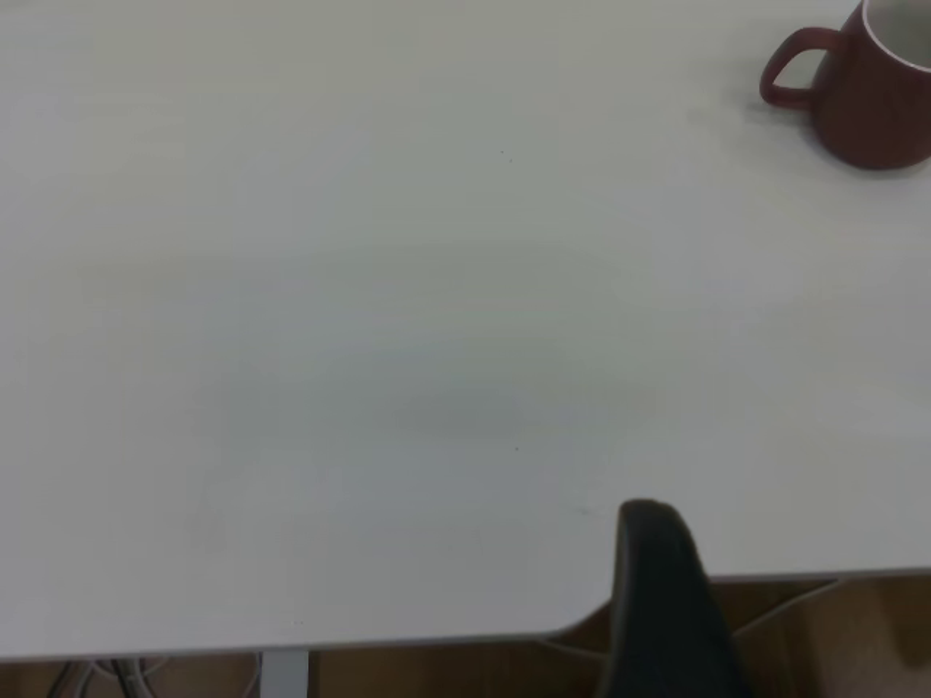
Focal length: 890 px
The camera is 46.5 cm above the work surface.
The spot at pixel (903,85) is 7.8 cm above the work surface.
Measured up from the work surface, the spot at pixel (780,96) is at 1.7 cm.
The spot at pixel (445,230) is 0.0 cm above the work surface.
